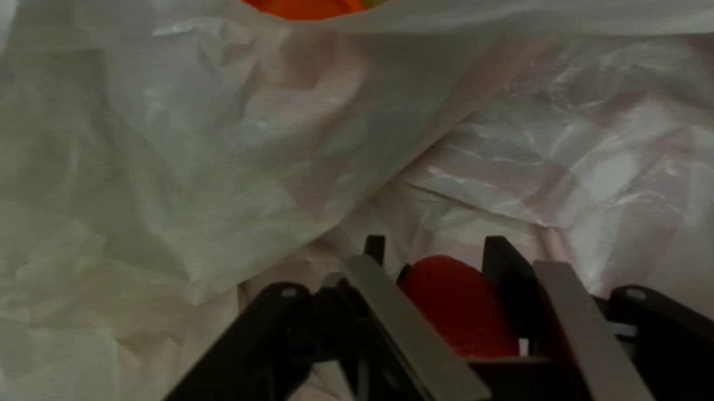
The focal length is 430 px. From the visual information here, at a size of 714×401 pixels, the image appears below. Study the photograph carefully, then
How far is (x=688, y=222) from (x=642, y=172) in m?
0.030

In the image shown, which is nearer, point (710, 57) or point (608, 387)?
point (608, 387)

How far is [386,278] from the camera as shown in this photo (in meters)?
0.122

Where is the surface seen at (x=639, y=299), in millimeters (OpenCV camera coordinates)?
(78, 27, 119)

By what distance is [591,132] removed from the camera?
0.579 ft

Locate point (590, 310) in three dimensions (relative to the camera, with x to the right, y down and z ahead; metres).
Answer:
(0.057, 0.027, 0.105)

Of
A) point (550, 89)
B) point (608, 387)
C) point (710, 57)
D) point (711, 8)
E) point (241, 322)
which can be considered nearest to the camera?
point (608, 387)

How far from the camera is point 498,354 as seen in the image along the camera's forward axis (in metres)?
0.115

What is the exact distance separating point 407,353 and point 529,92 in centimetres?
13.6

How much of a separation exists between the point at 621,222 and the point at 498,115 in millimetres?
71

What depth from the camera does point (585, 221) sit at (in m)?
0.188

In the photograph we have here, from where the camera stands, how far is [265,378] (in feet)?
0.293

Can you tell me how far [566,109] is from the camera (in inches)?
6.98

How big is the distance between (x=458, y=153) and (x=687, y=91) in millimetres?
86

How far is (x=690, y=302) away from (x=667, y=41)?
0.114 m

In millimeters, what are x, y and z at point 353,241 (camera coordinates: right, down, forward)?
(-2, 21, 223)

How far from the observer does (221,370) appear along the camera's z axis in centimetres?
8.5

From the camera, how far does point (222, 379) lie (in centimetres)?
8.2

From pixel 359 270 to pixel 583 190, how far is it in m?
0.114

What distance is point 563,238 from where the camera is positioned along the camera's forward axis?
193 millimetres

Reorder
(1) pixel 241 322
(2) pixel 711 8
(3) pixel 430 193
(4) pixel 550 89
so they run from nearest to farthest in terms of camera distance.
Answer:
(1) pixel 241 322, (2) pixel 711 8, (4) pixel 550 89, (3) pixel 430 193

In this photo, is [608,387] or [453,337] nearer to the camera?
[608,387]
